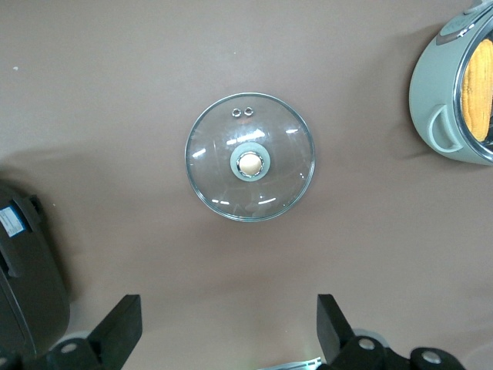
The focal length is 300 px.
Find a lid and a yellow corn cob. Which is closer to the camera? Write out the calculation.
Lid: at (250, 149), depth: about 52.2 cm
Yellow corn cob: at (476, 96), depth: about 45.2 cm
Depths: 45.2 < 52.2
Closer to the camera: yellow corn cob
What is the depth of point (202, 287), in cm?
61.4
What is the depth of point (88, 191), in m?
0.56
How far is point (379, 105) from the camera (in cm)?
53.8
